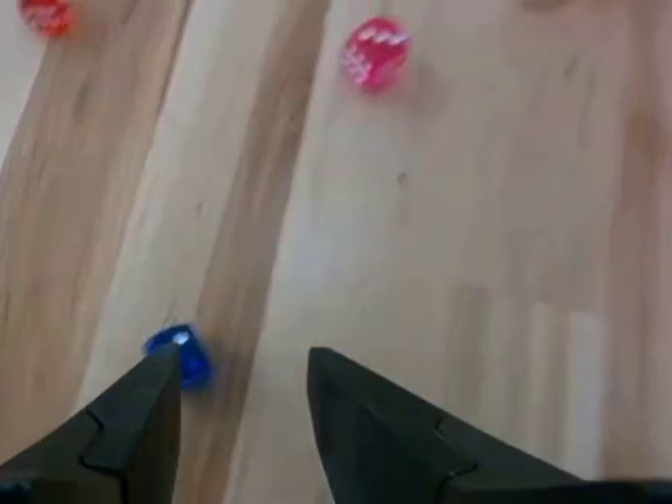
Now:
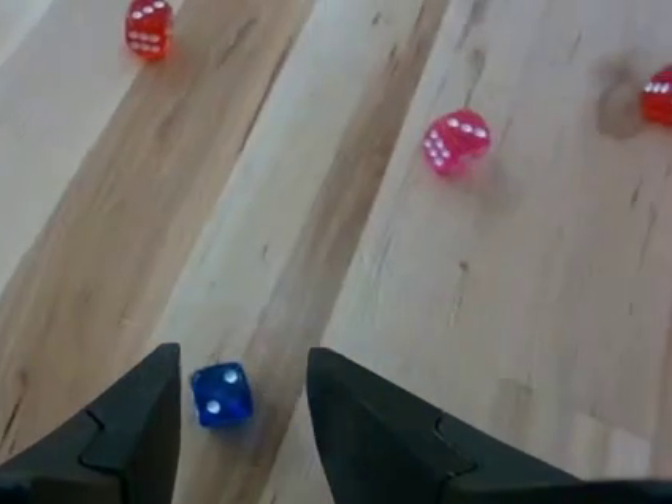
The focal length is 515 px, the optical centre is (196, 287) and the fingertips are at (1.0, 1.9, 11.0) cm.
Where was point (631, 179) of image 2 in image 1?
[563, 52]
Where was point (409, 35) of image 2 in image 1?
out of view
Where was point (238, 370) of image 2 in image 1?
[190, 330]
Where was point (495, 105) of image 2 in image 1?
[410, 4]
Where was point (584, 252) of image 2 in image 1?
[521, 139]
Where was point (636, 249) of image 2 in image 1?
[575, 124]
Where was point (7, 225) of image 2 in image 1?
out of view
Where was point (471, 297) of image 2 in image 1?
[412, 209]
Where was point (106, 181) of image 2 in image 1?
[35, 163]
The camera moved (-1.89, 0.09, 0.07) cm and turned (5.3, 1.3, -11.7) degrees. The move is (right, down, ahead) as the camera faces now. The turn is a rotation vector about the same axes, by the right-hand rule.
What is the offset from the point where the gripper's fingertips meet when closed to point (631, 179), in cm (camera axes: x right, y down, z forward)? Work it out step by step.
Match in image 1: (563, 52)
Lens distortion: small
Without the rotation = (563, 52) rotated by (-5.3, -1.3, 11.7) degrees = (568, 184)
Shift in x = 568 - 631 = -63 px
Pixels from centre = 568 - 196 = 372 px
Depth = (focal length · move right - pixels from centre · move ahead) / shift = (515 · (-1.89) - 372 · 0.07) / (-63) = (-973.35 - 26.04) / (-63) = -999.39 / (-63) = 15.9 cm
Right of the camera ≈ 13.6 cm
Down from the camera ≈ -3.4 cm
From the fingertips = (right, down, depth) - fingertips = (13.6, -3.4, 15.9) - (1.0, 1.9, 11.0) = (12.6, -5.3, 4.9) cm
Between the fingers? no
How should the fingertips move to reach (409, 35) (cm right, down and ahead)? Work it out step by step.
Match in image 1: out of view, so can't triangulate
Estimated depth ≈ 18.2 cm
Right of the camera = (x - centre x) · depth / focal length = (409 - 196) · 18.2 / 515 = 7.5 cm
Down from the camera = (y - centre y) · depth / focal length = (35 - 287) · 18.2 / 515 = -8.9 cm
From the fingertips = (right, down, depth) - fingertips = (7.5, -8.9, 18.2) - (1.0, 1.9, 11.0) = (6.5, -10.8, 7.2) cm
Between the fingers? no
